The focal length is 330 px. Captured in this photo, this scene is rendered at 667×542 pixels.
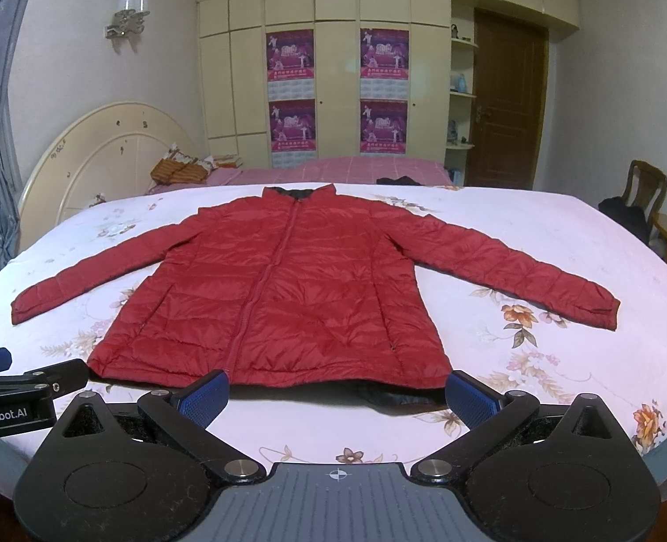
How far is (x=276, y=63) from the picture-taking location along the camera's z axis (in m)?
2.255

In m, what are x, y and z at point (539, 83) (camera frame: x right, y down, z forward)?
(2.085, -1.973, 2.481)

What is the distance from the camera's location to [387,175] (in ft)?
6.115

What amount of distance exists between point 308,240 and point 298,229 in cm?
5.3

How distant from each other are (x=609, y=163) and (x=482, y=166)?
1.374 meters

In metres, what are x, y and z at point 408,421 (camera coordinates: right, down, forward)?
(0.072, 0.143, 0.286)

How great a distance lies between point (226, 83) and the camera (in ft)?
7.689

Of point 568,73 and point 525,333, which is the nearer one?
point 525,333

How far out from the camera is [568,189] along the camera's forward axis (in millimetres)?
2544

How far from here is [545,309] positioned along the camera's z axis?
425 mm

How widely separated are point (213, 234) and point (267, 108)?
225.7 cm

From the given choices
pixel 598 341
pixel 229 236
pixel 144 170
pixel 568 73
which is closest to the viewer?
pixel 598 341

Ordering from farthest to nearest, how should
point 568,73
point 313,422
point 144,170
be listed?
point 568,73, point 144,170, point 313,422

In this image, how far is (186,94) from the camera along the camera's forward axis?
84.00 inches

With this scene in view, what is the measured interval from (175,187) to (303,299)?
5.828 feet

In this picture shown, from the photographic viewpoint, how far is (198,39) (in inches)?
82.61

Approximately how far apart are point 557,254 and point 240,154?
266.5cm

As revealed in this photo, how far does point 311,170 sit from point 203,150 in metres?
1.188

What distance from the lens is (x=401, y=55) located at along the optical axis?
7.096 feet

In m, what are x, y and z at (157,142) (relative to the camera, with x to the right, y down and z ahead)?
(-1.153, -0.866, 1.831)

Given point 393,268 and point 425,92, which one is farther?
point 425,92

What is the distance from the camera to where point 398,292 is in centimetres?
45.8
